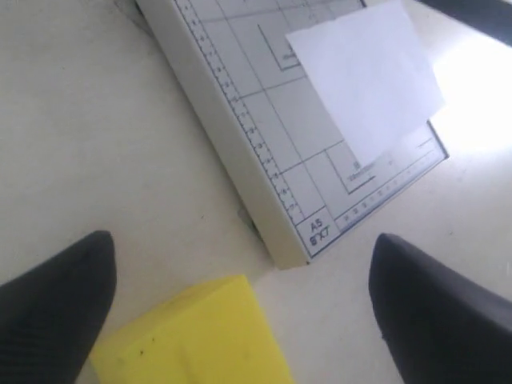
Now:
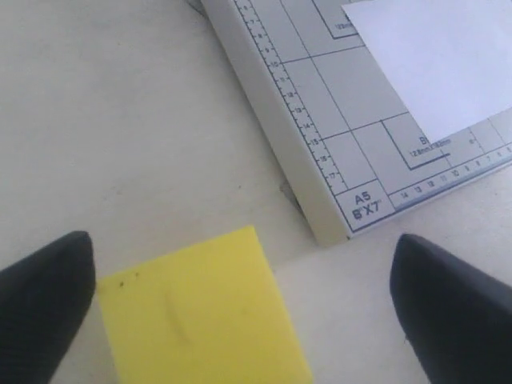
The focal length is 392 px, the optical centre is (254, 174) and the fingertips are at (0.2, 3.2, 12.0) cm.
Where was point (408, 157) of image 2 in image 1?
[346, 182]
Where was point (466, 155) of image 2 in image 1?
[386, 176]
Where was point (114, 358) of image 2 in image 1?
out of view
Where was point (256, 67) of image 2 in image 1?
[217, 102]
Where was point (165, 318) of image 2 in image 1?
[184, 376]
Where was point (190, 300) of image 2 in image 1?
[203, 355]
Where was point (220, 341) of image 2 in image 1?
out of view
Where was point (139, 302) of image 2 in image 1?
[159, 366]
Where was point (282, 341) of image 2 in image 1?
[282, 374]
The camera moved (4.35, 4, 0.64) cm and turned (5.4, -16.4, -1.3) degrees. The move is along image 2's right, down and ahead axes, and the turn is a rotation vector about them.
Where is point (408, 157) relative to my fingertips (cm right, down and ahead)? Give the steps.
Same point in image 1: (346, 182)
Lens distortion: small
Corrected for the turn = (346, 182) rotated by (-5.4, 16.4, 1.3) degrees = (477, 226)
Parallax in x = 477 - 408 = 69 px
Pixels from centre = 477 - 254 = 223 px
Depth = (focal length * move right - pixels from centre * move ahead) / parallax = (392 * 4.35 - 223 * 0.64) / 69 = (1705.2 - 142.72) / 69 = 1562.48 / 69 = 22.6 cm
Right of the camera = (x - centre x) * depth / focal length = (408 - 254) * 22.6 / 392 = 8.9 cm
Down from the camera = (y - centre y) * depth / focal length = (157 - 174) * 22.6 / 392 = -1.0 cm
From the fingertips = (right, down, depth) - fingertips = (8.9, -1.0, 22.6) - (0.2, 3.2, 12.0) = (8.7, -4.2, 10.6) cm
Would closing now pinch that exact spot? no
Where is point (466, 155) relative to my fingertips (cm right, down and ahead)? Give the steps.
Same point in image 1: (386, 176)
Lens distortion: small
Corrected for the turn = (386, 176) rotated by (-5.4, 16.4, 1.3) degrees = (529, 222)
Parallax in y = 222 - 155 = 67 px
Pixels from centre = 222 - 174 = 48 px
Depth = (focal length * move down - pixels from centre * move ahead) / parallax = (392 * 4 - 48 * 0.64) / 67 = (1568 - 30.72) / 67 = 1537.28 / 67 = 22.9 cm
Right of the camera: about 12.1 cm
Down from the camera: about -1.1 cm
From the fingertips = (right, down, depth) - fingertips = (12.1, -1.1, 22.9) - (0.2, 3.2, 12.0) = (11.9, -4.3, 10.9) cm
Would closing now pinch that exact spot? no
